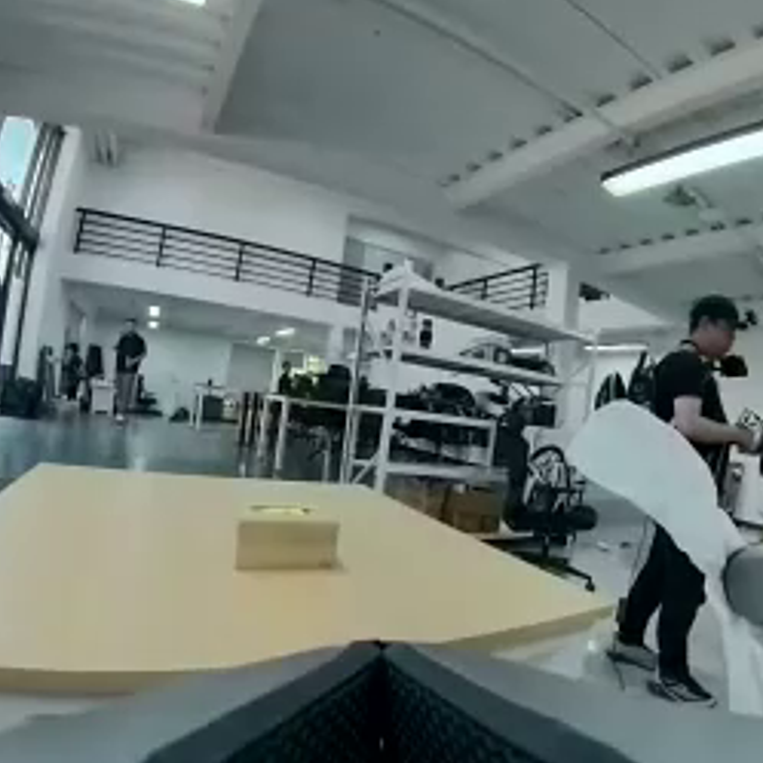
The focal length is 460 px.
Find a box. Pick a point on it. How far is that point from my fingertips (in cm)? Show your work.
Where the fingertips would meet: at (414, 634), depth ~ 11.0 cm
Box: at (292, 537), depth ~ 68.7 cm
Forward = object depth - fingertip depth = 68.7 - 11.0 = 57.7 cm
Right of the fingertips ~ -14.5 cm
Down from the fingertips ~ 12.3 cm
Distance = sqrt(forward**2 + right**2 + down**2) = sqrt(57.7**2 + (-14.5)**2 + 12.3**2) = 60.8 cm
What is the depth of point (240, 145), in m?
2.743
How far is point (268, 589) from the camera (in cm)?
60.3
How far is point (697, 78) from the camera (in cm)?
166.1
